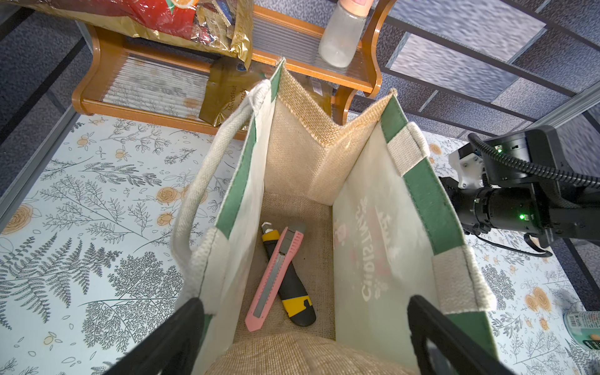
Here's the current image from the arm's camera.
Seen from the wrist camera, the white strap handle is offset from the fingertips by 40 mm to the left.
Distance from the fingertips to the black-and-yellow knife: 228 mm.
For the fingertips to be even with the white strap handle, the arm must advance 107 mm.
